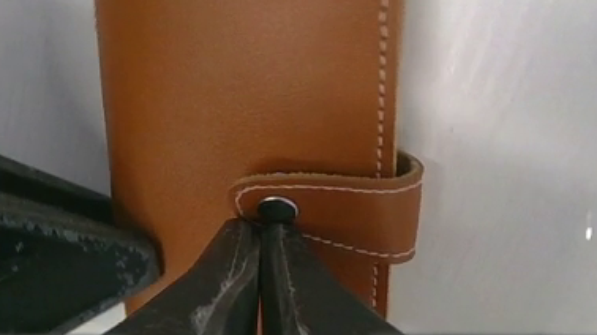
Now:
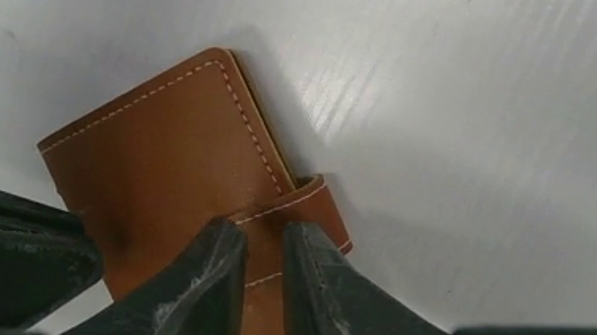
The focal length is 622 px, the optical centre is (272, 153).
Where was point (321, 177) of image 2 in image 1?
moved
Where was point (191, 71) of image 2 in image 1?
moved
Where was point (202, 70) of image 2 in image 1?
moved
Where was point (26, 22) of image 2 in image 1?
out of view
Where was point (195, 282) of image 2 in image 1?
on the gripper
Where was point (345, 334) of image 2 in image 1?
on the gripper
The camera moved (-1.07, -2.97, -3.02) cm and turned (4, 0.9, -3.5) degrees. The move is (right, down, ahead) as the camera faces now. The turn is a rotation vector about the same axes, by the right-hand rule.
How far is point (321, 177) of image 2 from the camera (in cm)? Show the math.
Match in image 1: it moved, so can't triangulate
Depth by eye ≈ 17.5 cm
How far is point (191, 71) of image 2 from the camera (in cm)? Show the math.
Match in image 1: it moved, so can't triangulate
Depth by eye ≈ 16.6 cm
